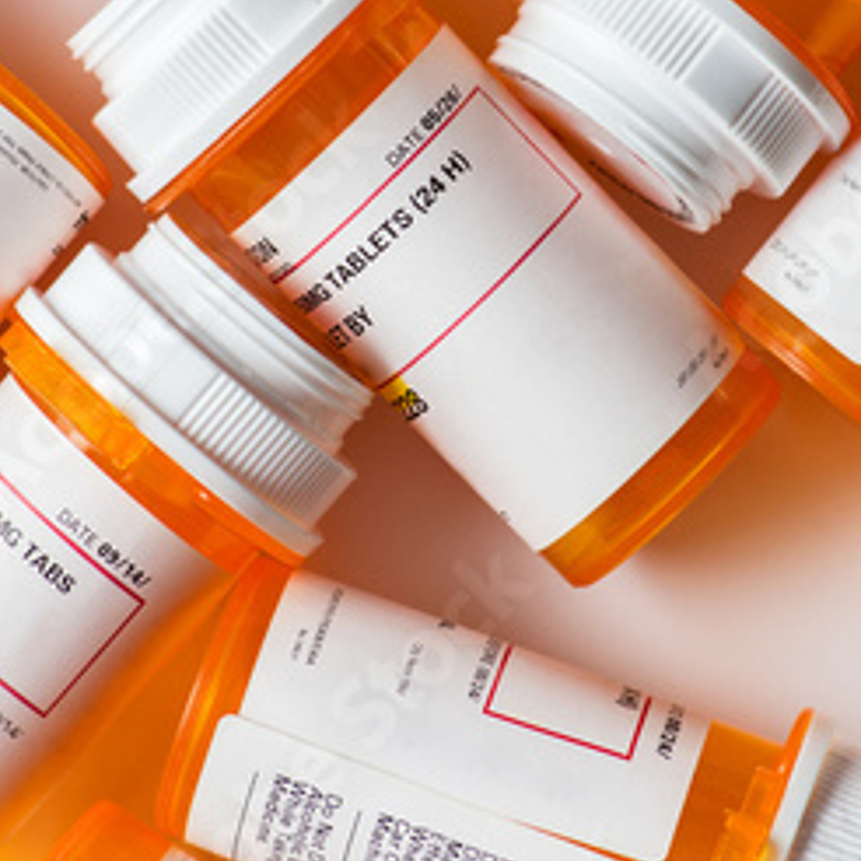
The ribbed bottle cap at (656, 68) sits 0.31 m from the camera.
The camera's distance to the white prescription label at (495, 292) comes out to 0.31 m.
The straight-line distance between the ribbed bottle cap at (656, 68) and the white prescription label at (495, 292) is 0.03 m.
